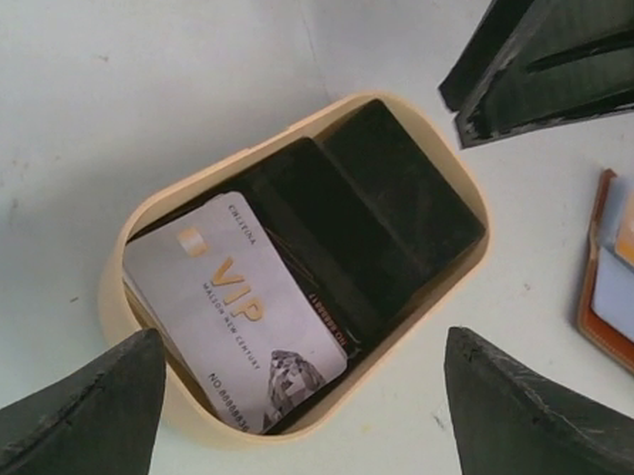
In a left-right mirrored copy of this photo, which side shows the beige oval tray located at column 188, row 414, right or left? right
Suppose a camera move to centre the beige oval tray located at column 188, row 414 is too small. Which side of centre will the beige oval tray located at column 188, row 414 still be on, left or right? left
